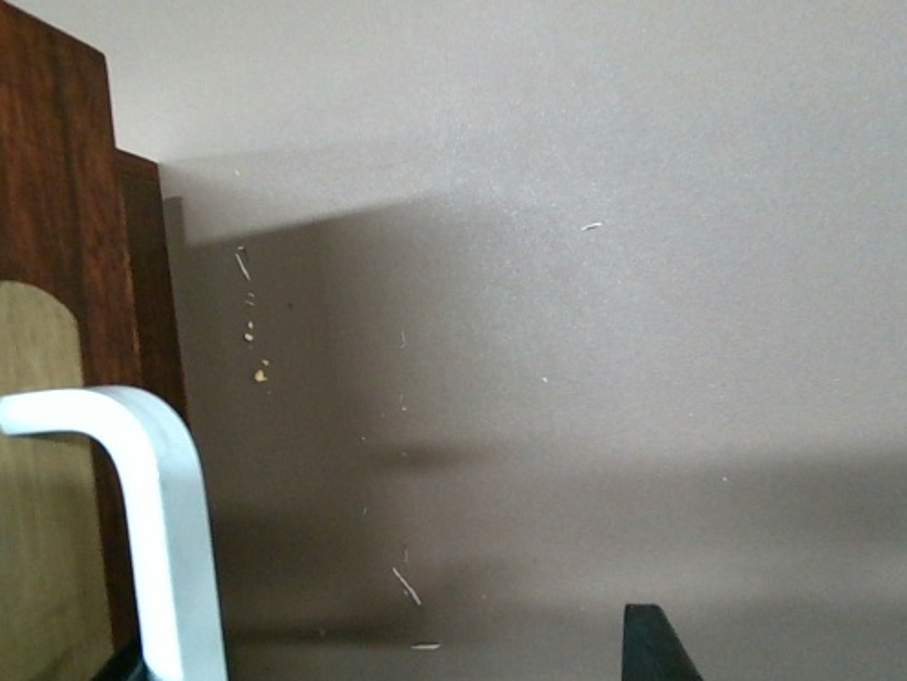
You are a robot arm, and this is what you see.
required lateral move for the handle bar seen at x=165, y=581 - left
